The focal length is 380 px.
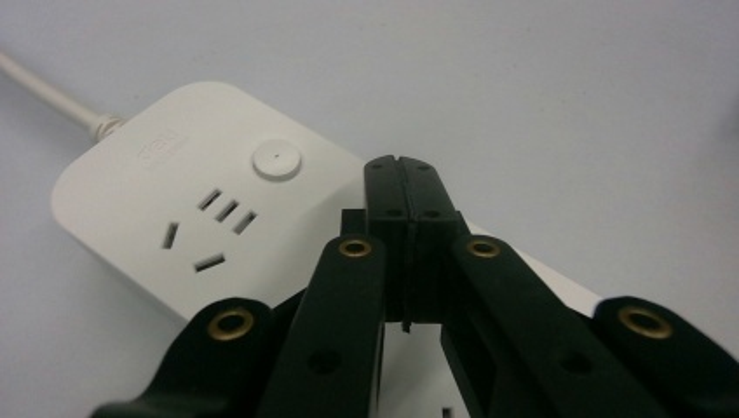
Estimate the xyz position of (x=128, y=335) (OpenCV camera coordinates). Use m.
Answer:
(-0.075, 0.039, 0.116)

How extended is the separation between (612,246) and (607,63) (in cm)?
12.7

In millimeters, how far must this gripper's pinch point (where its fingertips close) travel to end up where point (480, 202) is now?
59

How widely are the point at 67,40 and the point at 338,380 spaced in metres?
0.215

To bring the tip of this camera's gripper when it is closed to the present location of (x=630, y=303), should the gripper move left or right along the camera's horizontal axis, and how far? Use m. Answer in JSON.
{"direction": "right", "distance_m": 0.034}

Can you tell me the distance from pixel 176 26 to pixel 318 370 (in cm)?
20.3

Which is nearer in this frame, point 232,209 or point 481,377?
point 481,377

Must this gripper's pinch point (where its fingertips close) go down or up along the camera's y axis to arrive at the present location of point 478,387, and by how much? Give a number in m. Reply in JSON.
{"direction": "down", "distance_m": 0.030}

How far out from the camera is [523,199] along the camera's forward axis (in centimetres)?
16.2

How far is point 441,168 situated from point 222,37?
0.130 m

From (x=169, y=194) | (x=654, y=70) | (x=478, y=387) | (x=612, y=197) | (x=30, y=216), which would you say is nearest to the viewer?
(x=478, y=387)

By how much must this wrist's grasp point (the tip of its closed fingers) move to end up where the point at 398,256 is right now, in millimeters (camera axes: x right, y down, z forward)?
(-4, 9, -27)

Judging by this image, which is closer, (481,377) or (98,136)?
(481,377)

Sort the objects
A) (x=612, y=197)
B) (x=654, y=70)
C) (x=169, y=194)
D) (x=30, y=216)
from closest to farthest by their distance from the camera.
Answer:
(x=169, y=194) < (x=30, y=216) < (x=612, y=197) < (x=654, y=70)

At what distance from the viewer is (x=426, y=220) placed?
0.082m

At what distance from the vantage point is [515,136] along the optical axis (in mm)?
180

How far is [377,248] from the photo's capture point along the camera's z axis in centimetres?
7.6

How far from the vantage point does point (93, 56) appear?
0.174 m

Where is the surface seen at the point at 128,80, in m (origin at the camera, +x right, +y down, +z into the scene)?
(-0.109, -0.058, 0.169)

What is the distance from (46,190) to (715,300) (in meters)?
0.259

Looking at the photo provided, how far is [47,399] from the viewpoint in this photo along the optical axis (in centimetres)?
10.6

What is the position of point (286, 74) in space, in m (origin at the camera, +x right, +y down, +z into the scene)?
(-0.040, -0.066, 0.184)

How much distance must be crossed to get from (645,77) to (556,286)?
186mm

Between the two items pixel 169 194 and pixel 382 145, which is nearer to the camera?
pixel 169 194

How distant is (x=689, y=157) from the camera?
0.617 feet

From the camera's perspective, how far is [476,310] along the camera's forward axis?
66 mm

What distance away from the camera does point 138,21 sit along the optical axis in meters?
0.190
